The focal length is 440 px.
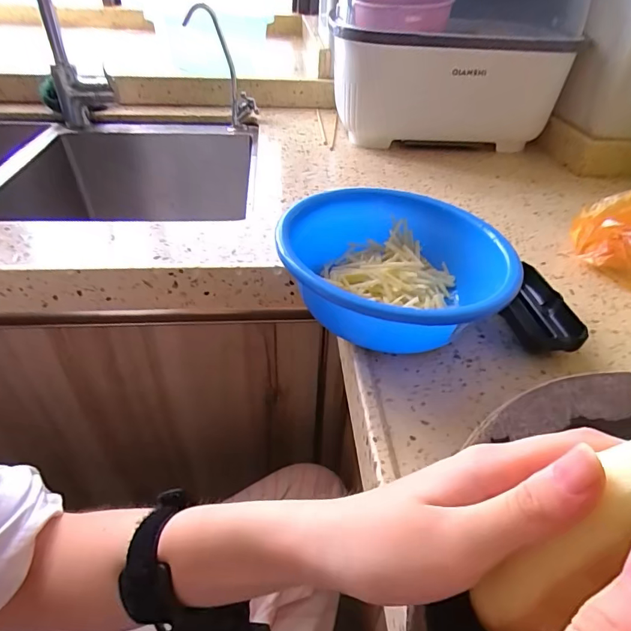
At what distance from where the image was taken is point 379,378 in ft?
1.11

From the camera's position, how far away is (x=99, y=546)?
9.86 inches

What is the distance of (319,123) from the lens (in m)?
0.82

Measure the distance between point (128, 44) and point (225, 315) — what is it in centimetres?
115.1

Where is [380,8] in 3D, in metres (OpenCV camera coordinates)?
(0.094, -0.443, 0.625)

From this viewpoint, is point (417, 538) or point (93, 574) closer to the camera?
point (417, 538)

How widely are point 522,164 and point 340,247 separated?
441 mm

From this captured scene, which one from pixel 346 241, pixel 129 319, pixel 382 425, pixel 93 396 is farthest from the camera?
pixel 93 396

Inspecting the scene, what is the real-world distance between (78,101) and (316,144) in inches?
17.07

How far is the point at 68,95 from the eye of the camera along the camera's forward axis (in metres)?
0.77

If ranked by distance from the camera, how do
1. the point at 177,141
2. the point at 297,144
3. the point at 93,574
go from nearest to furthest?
the point at 93,574, the point at 297,144, the point at 177,141

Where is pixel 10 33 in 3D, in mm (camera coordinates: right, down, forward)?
(-931, -861, 1336)

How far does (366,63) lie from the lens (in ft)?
2.19

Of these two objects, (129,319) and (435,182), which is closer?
(129,319)

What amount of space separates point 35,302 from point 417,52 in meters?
0.58

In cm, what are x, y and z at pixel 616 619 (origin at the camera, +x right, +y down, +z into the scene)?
(6.7, 6.8, 9.7)

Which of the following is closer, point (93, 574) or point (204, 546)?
point (204, 546)

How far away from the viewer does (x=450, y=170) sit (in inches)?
26.02

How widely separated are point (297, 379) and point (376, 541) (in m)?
0.49

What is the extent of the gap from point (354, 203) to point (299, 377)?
0.982 feet

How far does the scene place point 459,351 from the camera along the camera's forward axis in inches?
14.19

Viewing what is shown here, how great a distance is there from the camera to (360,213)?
433 millimetres

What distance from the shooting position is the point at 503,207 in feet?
1.88
